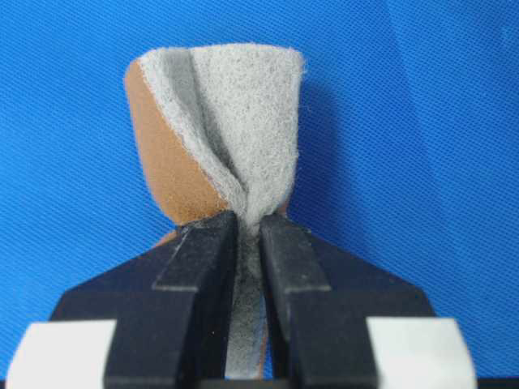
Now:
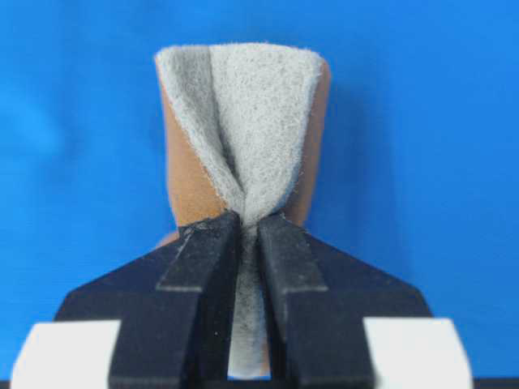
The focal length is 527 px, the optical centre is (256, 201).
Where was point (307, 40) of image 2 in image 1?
out of view
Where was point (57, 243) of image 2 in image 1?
out of view
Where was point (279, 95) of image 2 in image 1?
moved
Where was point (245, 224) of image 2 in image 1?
moved
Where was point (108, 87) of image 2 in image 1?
out of view
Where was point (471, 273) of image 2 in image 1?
[69, 274]
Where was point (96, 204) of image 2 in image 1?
out of view
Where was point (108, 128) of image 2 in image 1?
out of view
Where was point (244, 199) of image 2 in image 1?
moved
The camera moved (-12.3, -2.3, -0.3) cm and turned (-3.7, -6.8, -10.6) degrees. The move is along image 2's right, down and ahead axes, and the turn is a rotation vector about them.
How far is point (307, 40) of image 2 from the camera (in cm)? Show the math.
Match in image 1: out of view, so can't triangulate
Depth by eye ≈ 20.3 cm
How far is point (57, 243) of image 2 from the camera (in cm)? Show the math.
Match in image 1: out of view, so can't triangulate
Depth by eye ≈ 19.7 cm
